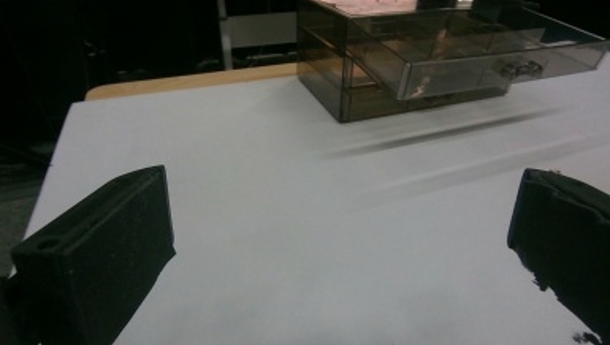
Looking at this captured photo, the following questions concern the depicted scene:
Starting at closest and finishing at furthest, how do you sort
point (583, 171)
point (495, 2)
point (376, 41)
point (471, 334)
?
point (471, 334)
point (376, 41)
point (583, 171)
point (495, 2)

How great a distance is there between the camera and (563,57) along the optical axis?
11.64 inches

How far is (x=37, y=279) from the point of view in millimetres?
56

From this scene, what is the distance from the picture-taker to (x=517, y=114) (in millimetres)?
387

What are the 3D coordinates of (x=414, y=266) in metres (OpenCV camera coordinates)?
(0.071, 0.061, 0.222)

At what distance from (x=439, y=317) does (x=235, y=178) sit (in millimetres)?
183

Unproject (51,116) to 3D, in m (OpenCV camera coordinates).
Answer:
(-0.959, -0.213, 1.294)

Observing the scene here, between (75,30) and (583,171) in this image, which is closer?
(583,171)

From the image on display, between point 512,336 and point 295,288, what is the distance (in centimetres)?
12.2

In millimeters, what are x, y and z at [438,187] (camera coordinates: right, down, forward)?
(110, 12, 284)

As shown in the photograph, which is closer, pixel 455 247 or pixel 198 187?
pixel 455 247

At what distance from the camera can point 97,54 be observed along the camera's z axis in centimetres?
165.2

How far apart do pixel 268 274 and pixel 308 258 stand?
28 mm

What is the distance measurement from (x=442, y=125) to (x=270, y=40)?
1.621m

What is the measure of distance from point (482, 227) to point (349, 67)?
18.1cm

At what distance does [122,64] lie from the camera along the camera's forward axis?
5.950 ft

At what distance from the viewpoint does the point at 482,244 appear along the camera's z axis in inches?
9.31

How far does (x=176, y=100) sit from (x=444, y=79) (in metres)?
0.296

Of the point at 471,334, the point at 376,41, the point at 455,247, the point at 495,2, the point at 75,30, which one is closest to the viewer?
the point at 471,334

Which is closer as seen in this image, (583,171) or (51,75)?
(583,171)

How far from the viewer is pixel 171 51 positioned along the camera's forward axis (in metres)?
1.674

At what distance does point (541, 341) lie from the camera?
7.28 inches

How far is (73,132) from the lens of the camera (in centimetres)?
34.8
